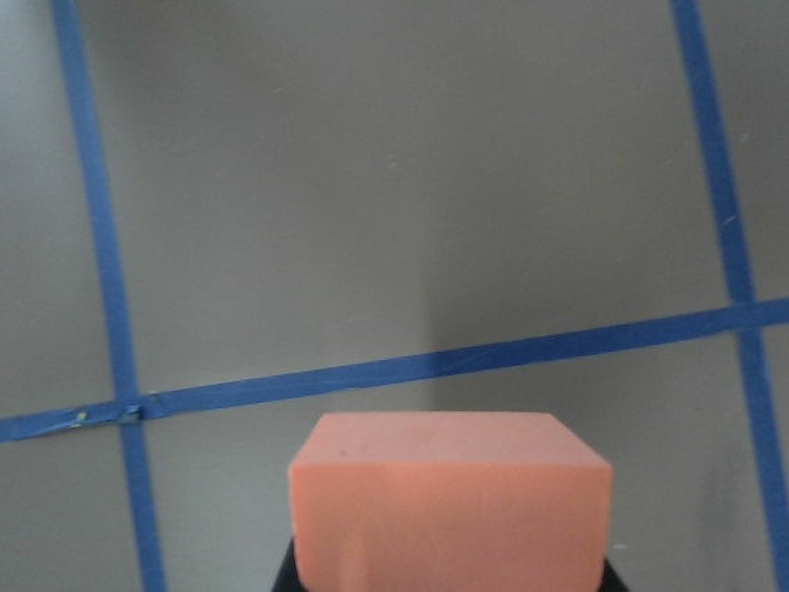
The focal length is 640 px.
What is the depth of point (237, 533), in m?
0.257
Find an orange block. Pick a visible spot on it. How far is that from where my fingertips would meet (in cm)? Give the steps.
Where the fingertips would meet: pixel (438, 564), depth ≈ 16.0 cm
Orange block: pixel (450, 527), depth ≈ 12.5 cm
Forward = object depth − fingertip depth = 12.5 − 16.0 = -3.5 cm
Right of the fingertips ≈ 0.0 cm
Down from the fingertips ≈ -2.0 cm
Straight-line distance = √(forward² + right² + down²) = √((-3.5)² + 0.0² + (-2.0)²) = 4.0 cm
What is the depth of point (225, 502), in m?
0.257
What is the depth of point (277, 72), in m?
0.258
